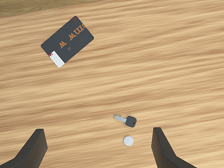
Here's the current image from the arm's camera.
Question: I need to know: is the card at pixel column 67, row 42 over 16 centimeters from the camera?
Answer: Yes.

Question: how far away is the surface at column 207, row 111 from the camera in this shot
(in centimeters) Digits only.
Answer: 29.7

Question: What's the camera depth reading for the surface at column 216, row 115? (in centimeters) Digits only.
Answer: 29.7

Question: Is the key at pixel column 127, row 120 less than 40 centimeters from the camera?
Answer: Yes.

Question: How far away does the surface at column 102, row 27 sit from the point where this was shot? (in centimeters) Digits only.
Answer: 29.0

